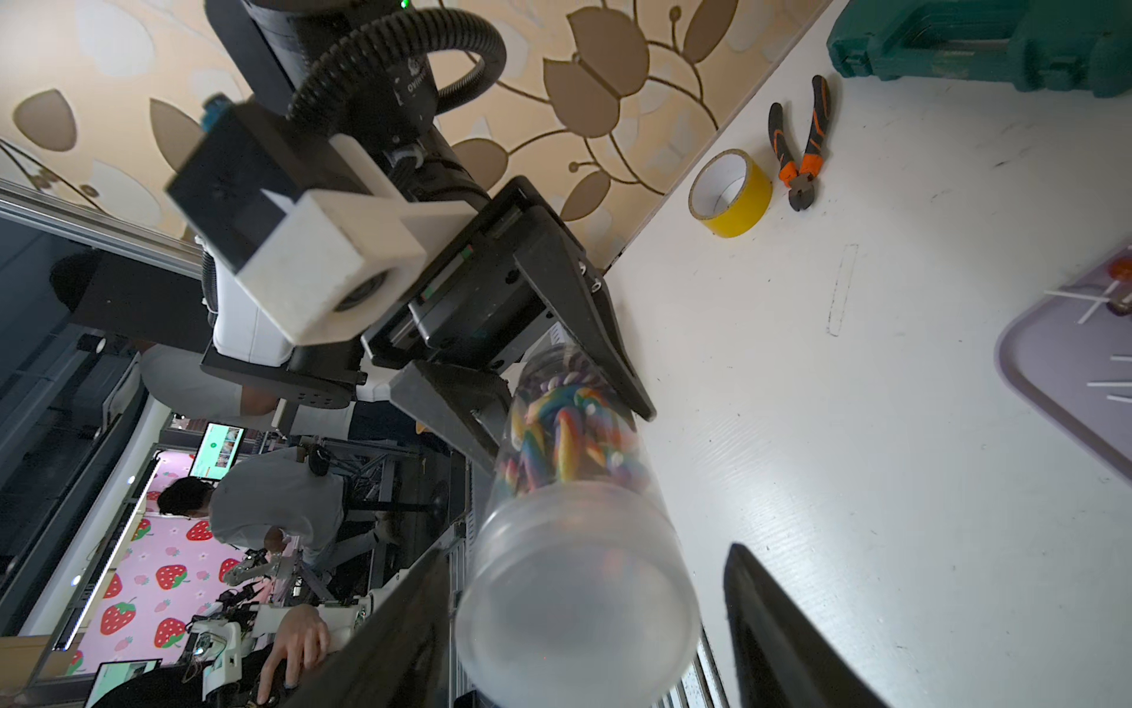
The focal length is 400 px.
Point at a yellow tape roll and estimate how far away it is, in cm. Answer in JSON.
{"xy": [729, 197], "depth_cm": 51.4}
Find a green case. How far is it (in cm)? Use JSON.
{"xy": [968, 50], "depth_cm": 32.6}
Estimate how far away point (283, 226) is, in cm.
8.0
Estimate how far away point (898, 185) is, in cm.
37.1
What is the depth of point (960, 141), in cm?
34.2
